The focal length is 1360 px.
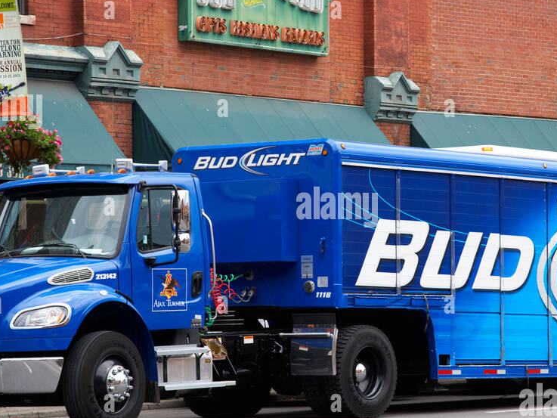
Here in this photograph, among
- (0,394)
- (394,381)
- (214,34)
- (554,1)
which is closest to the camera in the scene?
(0,394)

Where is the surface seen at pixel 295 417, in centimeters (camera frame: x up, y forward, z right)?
(-261, 1703, 22)

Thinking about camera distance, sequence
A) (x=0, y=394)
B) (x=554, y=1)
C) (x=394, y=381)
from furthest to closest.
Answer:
(x=554, y=1), (x=394, y=381), (x=0, y=394)

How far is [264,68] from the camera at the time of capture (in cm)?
2602

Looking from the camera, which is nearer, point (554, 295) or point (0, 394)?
point (0, 394)

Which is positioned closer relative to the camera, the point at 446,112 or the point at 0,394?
the point at 0,394

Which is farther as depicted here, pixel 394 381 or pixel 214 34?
pixel 214 34

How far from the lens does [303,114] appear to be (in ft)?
85.9

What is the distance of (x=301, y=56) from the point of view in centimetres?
2657

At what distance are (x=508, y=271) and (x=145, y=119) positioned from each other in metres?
8.39

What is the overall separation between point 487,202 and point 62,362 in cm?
638

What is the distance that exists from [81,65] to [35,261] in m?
9.40

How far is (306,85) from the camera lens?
26678mm

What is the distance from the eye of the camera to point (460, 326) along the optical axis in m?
17.0

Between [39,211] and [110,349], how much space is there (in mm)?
1856

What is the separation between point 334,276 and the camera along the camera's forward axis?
15683 mm

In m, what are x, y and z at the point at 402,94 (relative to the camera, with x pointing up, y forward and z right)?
(2.33, 27.78, 2.52)

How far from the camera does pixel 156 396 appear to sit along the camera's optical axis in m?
14.9

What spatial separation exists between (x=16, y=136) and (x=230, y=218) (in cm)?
376

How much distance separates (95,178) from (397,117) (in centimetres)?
1385

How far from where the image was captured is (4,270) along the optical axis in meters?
14.1

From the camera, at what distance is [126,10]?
24.1m

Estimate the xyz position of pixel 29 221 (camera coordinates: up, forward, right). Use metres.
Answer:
(-0.13, 14.94, -2.70)
